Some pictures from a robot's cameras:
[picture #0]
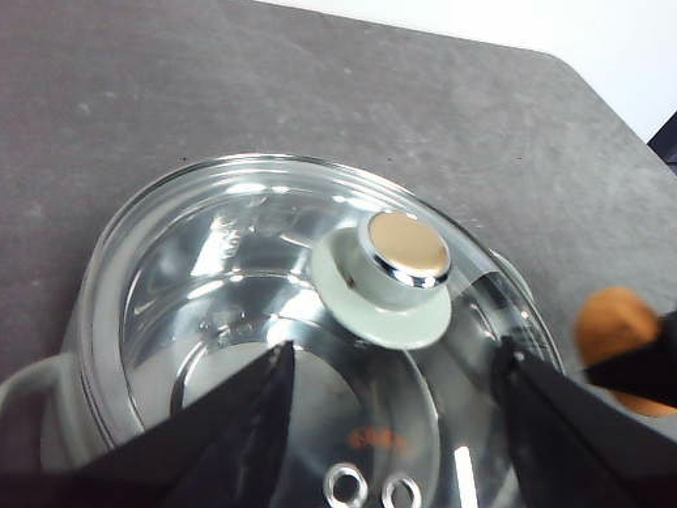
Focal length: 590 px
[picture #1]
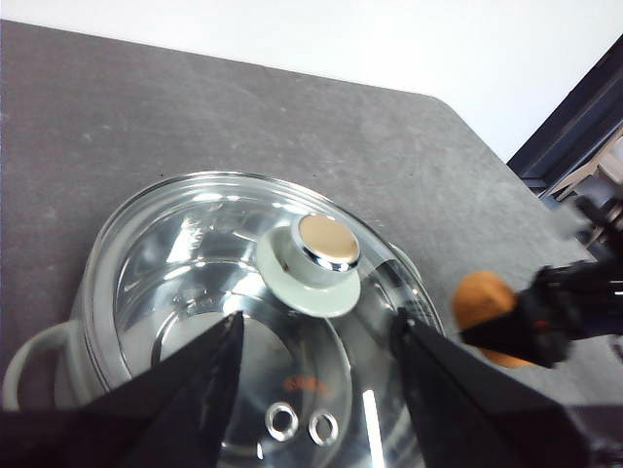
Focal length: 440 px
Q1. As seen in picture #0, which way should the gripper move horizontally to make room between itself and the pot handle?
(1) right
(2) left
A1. (1) right

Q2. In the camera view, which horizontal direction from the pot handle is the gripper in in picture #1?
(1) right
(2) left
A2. (1) right

